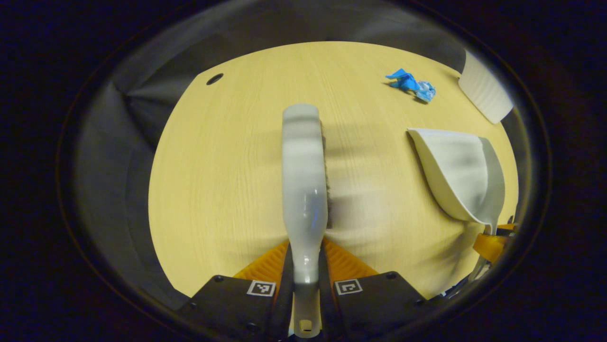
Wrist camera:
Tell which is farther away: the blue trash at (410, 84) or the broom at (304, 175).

The more distant is the blue trash.

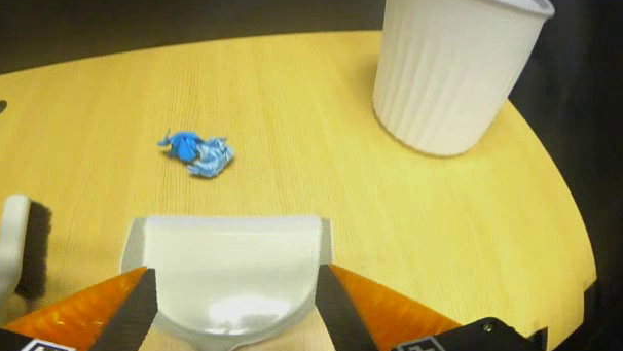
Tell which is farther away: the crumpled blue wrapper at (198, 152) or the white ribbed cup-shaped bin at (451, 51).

The more distant is the crumpled blue wrapper.

